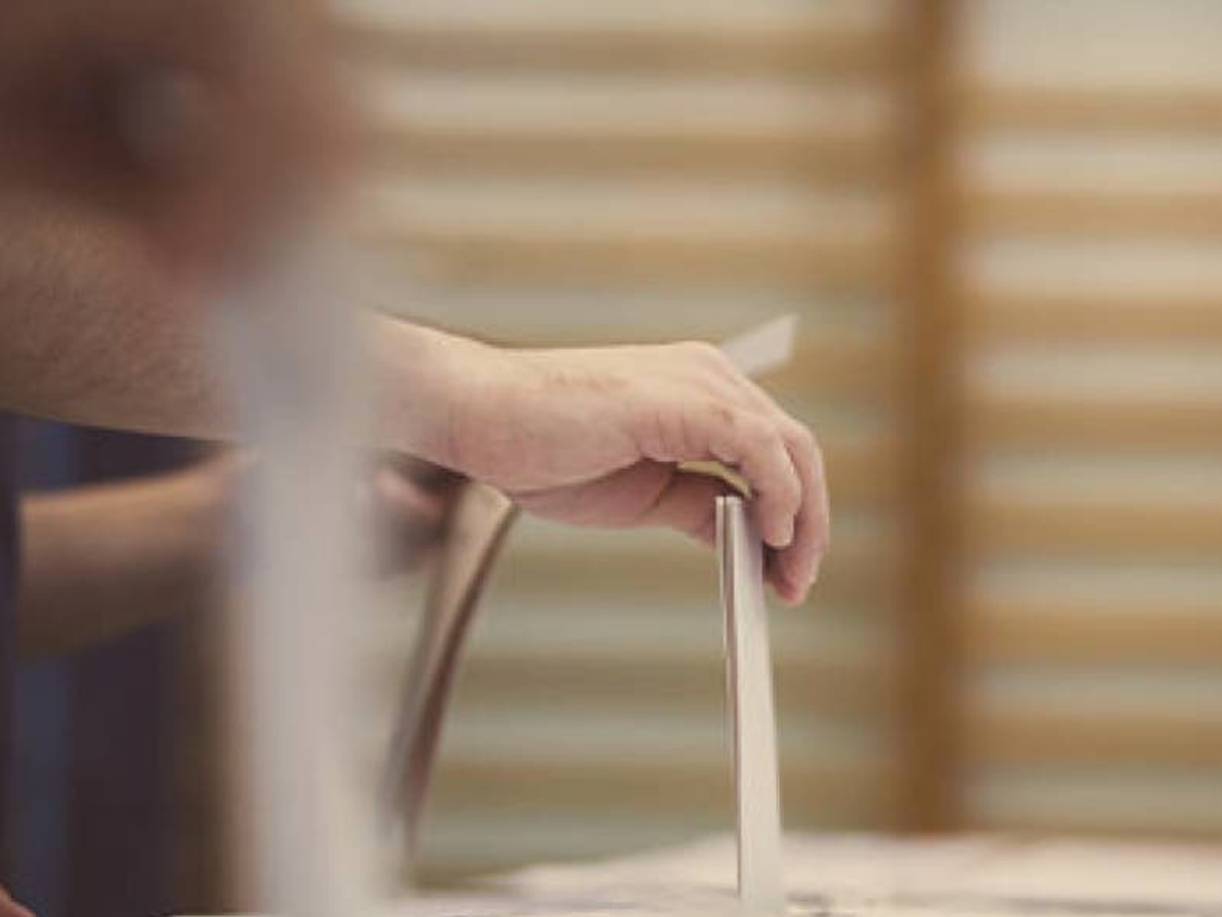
The ballot slip at x=750, y=662 appears at a camera distance of 40.1 inches.
From where the picture was taken, the spot at x=261, y=41 is about 23.8 inches away.
The camera is separated from the spot at x=535, y=378 by 41.7 inches.
Measured from the camera, the spot at x=457, y=432 is 41.6 inches away.
Relative to the camera, the spot at x=181, y=389 sits at a depth of 40.7 inches.
